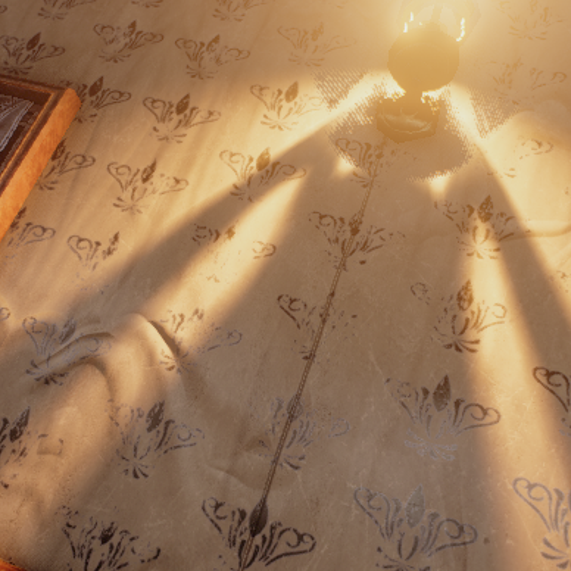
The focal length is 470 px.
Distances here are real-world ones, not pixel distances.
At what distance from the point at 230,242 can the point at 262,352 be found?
1.39 ft

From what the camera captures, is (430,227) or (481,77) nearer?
(430,227)

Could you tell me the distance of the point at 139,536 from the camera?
1.25 meters

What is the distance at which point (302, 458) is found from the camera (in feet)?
4.35

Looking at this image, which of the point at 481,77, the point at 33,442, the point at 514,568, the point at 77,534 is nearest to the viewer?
the point at 514,568

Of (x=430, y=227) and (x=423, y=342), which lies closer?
(x=423, y=342)

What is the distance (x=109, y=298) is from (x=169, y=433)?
52cm

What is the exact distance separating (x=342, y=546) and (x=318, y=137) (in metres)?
1.40

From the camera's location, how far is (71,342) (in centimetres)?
152

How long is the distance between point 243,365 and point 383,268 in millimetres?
561

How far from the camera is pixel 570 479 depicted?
1.27m

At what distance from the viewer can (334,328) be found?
1.50 m

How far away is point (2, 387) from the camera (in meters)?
1.46

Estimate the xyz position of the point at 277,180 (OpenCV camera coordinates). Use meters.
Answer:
(-0.03, -0.37, 1.76)

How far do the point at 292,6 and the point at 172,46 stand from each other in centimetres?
54

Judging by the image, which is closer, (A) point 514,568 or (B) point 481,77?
(A) point 514,568

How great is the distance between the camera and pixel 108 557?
4.03 feet

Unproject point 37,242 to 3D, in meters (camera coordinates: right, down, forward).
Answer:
(-0.90, -0.15, 1.70)

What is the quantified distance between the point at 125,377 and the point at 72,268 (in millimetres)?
464

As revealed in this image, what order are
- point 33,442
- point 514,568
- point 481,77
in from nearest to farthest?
point 514,568 → point 33,442 → point 481,77

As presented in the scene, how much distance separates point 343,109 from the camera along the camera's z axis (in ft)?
6.20

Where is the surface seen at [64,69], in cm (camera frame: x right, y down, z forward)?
(-95, -90, 207)

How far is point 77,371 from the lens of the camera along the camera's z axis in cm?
147
